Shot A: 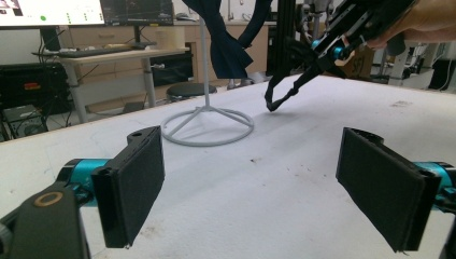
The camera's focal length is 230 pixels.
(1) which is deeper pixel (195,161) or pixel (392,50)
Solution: Pixel (392,50), it's more distant.
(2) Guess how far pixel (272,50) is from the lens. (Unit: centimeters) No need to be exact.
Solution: Roughly 361 cm from the viewpoint.
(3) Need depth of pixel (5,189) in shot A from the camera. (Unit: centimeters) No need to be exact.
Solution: It's roughly 22 cm from the lens.
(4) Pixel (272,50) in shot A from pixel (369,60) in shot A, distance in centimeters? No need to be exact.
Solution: It's about 166 cm.
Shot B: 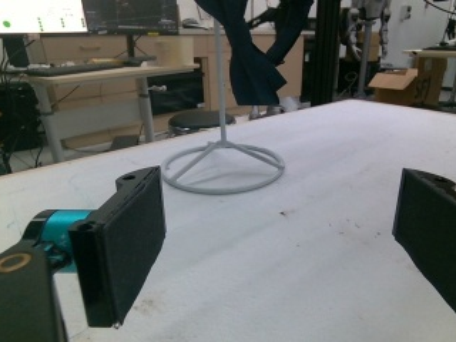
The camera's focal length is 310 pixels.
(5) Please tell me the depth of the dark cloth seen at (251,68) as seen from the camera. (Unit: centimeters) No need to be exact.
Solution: Its depth is about 23 cm.
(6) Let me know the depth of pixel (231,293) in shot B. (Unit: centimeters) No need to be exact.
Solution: 18 cm, roughly.
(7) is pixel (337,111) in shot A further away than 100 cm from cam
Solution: no
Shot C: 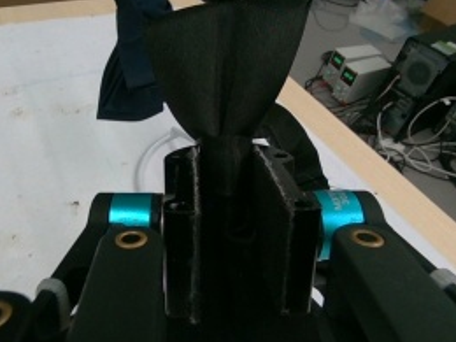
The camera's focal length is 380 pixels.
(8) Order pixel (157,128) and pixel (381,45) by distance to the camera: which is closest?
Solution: Pixel (157,128), it seems.
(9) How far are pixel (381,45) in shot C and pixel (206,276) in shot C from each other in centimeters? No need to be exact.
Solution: Close to 241 cm.
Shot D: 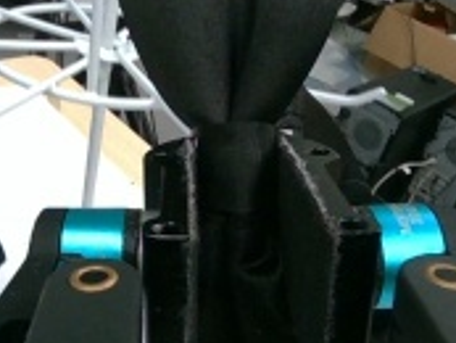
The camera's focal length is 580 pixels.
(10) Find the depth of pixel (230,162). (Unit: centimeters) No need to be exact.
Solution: Somewhere near 9 cm.
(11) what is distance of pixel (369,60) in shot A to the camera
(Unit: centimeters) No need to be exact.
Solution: Looks like 220 cm.
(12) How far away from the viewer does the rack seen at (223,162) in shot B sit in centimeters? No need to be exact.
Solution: 37 cm.
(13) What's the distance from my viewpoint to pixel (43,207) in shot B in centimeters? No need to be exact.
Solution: Approximately 28 cm.
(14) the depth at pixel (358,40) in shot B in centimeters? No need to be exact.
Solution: Close to 334 cm.
